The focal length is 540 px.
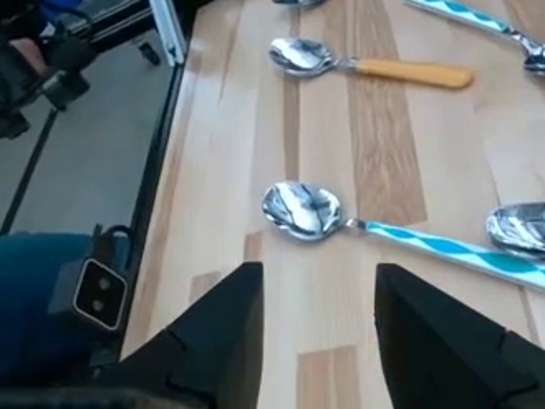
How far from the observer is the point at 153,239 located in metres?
0.45

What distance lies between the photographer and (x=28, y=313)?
76.4 centimetres

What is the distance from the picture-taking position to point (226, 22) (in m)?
0.62

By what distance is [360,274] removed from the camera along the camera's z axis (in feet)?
1.11

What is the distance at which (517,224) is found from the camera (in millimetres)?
287

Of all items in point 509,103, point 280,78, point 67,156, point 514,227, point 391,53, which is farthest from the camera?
point 67,156

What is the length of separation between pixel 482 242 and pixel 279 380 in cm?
14.5

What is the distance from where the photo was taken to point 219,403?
0.203 ft

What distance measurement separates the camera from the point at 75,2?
227.0 centimetres

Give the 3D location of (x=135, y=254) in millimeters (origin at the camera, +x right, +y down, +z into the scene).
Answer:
(-112, 41, 440)

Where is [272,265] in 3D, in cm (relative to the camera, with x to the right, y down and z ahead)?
(0.0, 4.3, 37.6)

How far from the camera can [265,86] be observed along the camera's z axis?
50.7 cm

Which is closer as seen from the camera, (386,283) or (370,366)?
(386,283)

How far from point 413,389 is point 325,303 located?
250 millimetres

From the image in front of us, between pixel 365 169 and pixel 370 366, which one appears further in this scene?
pixel 365 169

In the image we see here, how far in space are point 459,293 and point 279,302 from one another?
11.5cm

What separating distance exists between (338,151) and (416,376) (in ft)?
1.09

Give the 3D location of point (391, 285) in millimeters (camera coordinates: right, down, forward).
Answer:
(22, 15, 99)

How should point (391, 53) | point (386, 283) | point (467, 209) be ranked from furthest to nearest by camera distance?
point (391, 53) → point (467, 209) → point (386, 283)

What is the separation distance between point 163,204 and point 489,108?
0.28 metres

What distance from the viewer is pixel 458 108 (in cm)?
38.1

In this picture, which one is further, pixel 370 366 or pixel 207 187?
pixel 207 187

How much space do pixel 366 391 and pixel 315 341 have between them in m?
0.04
